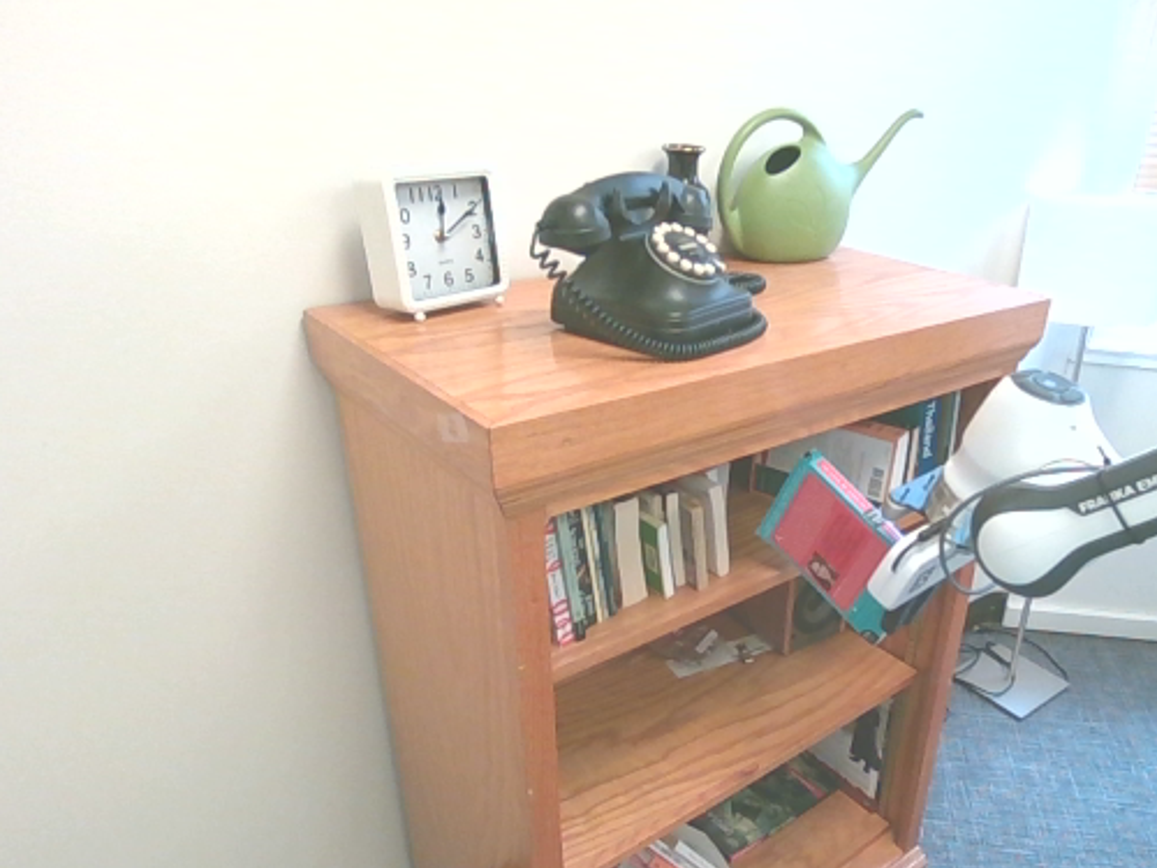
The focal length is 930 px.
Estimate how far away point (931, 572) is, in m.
0.938
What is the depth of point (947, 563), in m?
0.956
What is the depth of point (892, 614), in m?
1.037
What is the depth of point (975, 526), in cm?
79.3
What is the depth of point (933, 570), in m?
0.938
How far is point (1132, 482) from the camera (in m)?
0.694
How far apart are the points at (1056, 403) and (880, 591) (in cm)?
24.5
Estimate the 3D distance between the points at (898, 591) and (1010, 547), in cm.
16.7
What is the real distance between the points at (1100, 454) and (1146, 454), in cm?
12.2
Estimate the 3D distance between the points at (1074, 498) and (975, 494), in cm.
15.9
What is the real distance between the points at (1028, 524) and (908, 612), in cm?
28.3
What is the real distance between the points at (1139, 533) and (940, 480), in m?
0.239
